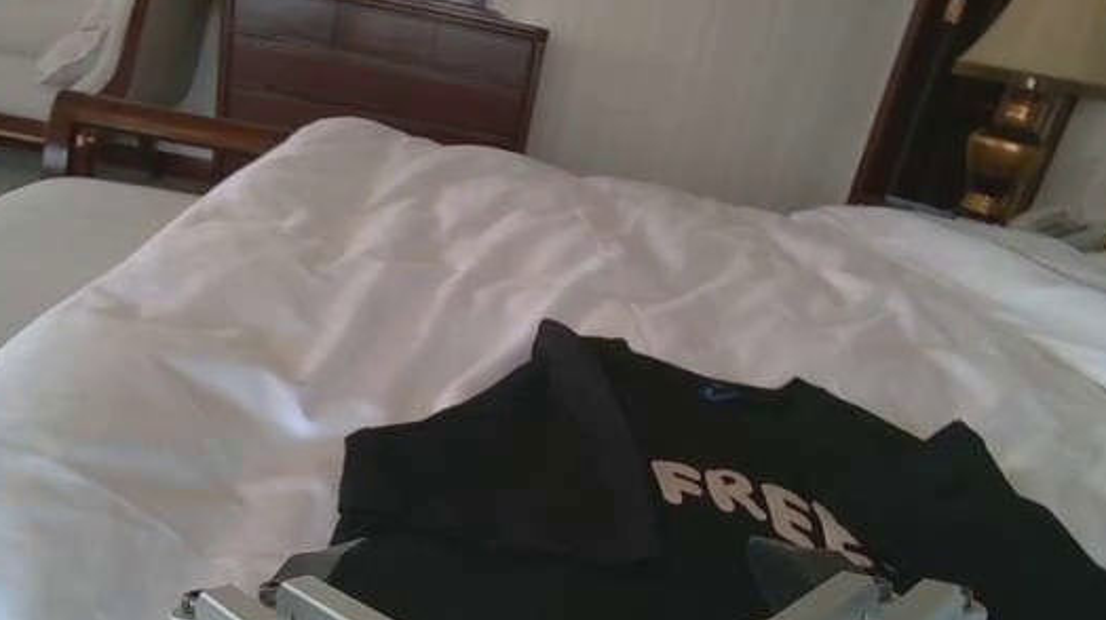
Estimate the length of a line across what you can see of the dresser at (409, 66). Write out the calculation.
True size ≈ 114.5 cm
Opposite edges: (221, 43), (538, 82)
Size in pixels = √((538 - 221)² + (82 - 43)²) = 319 px
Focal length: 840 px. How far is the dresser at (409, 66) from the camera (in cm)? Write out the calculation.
Depth = focal length · true size / size in pixels = 840 · 114.5 / 319 = 301.5 cm
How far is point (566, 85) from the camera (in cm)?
359.0
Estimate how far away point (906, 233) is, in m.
1.560
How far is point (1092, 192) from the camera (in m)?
2.434
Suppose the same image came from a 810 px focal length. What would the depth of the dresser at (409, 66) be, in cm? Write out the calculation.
Depth = focal length · true size / size in pixels = 810 · 114.5 / 319 = 290.7 cm
